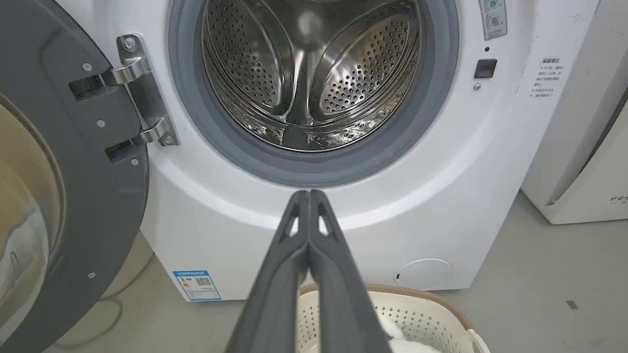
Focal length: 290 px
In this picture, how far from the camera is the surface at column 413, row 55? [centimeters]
36.7 centimeters

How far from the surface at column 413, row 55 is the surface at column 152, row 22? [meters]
0.311 meters

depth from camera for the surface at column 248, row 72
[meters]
0.410 meters

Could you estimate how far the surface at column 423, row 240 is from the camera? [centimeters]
49.3 centimeters

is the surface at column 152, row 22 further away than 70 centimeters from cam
nope

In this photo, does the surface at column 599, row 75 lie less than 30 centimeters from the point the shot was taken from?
nope

